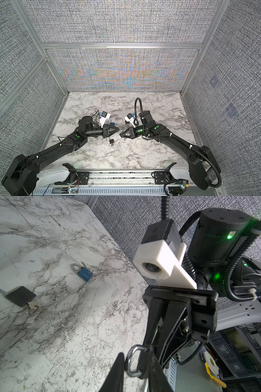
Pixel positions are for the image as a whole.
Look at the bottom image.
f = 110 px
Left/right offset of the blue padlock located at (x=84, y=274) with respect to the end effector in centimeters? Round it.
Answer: left 15 centimetres
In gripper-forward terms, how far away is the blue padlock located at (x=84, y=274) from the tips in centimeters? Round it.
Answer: 28 centimetres
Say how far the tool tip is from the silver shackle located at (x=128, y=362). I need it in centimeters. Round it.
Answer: 1 centimetre
